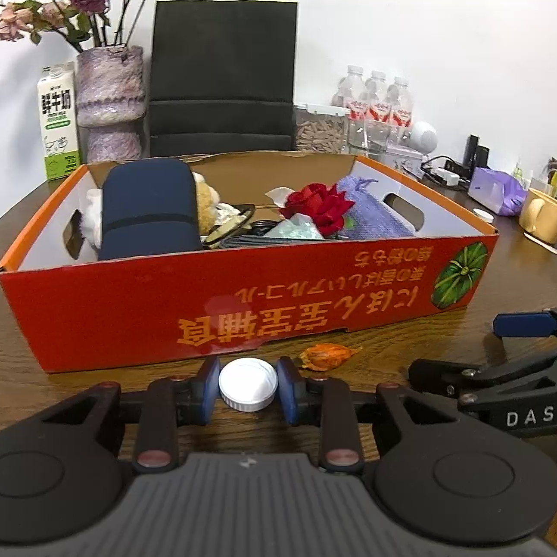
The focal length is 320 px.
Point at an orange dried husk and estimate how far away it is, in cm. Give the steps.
Location: (328, 357)
Endpoints: (324, 343), (331, 370)
Apparent span = sqrt((331 - 324)**2 + (370 - 343)**2) = 28 px
Real span ~ 1.6 cm
Distance = focal length * real span / apparent span = 320 * 1.6 / 28 = 18.3 cm
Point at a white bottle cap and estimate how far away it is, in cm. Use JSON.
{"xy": [249, 384], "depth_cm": 14.7}
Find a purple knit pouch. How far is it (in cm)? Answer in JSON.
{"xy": [375, 213], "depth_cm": 24.6}
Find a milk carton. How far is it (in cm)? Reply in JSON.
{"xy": [58, 122], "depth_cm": 47.0}
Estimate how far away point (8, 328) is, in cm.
19.0
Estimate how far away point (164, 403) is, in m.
0.083
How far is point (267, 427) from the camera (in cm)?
14.6
